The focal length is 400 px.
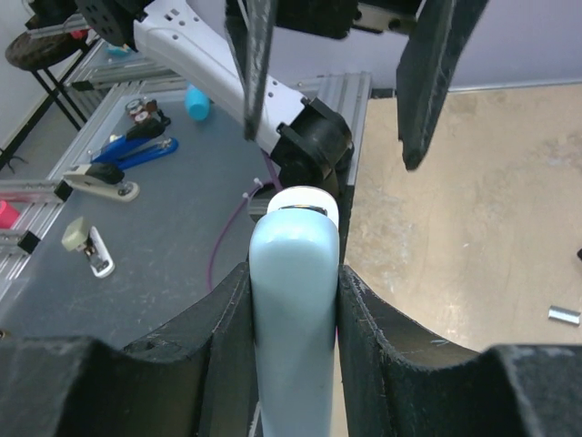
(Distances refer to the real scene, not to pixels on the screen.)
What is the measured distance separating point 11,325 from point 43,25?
125.8cm

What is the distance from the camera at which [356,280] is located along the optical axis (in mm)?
119

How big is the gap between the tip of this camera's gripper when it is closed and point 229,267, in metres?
0.388

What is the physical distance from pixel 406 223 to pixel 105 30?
415 millimetres

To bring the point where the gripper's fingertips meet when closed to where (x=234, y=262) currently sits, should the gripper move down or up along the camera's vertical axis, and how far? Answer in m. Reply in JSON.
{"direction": "down", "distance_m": 0.031}

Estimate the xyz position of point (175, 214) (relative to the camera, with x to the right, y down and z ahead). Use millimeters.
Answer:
(-179, -6, 616)

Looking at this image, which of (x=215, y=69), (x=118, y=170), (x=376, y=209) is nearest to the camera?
(x=215, y=69)

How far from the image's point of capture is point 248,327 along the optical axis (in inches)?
4.27

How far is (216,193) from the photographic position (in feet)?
2.029

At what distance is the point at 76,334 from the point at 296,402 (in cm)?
49.6

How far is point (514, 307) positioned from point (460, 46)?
350mm

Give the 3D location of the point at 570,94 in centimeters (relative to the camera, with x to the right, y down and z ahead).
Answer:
(40.7, -18.1, 56.1)

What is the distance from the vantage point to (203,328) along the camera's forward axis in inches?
3.30

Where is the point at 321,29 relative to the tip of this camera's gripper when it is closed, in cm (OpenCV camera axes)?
(1.4, -12.2, 4.9)

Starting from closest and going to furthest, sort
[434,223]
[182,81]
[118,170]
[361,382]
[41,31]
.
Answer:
[361,382] < [434,223] < [118,170] < [182,81] < [41,31]

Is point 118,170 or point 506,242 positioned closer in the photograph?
point 506,242

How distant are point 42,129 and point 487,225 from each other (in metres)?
2.945

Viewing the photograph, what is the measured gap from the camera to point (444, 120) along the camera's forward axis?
23.43 inches

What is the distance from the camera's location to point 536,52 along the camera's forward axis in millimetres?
593

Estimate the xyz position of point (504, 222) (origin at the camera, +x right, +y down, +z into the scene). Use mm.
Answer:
(256, 5, 466)

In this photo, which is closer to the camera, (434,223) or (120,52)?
(434,223)

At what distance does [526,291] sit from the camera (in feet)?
1.346

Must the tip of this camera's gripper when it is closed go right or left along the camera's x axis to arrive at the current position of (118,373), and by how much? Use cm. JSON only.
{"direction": "left", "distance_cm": 1.9}

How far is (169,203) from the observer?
635 mm

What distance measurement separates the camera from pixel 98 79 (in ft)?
3.479

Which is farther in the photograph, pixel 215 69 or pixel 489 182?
pixel 489 182

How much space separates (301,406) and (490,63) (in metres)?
0.661
